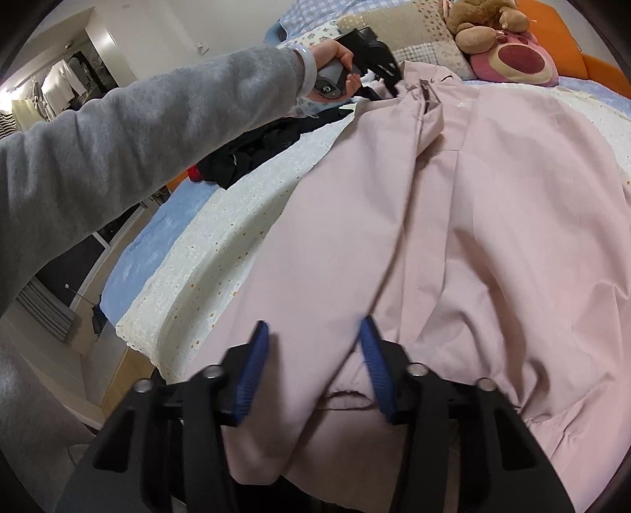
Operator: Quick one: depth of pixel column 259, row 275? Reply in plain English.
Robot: I'd say 16.2 cm.
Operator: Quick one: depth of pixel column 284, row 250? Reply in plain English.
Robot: I'd say 16.3 cm.
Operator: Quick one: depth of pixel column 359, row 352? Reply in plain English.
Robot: I'd say 11.4 cm.
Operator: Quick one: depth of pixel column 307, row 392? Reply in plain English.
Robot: I'd say 10.8 cm.
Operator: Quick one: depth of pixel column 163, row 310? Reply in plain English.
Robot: I'd say 35.7 cm.
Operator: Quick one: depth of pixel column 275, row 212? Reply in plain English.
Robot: I'd say 40.7 cm.
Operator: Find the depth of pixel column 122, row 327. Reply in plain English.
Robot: I'd say 38.8 cm.
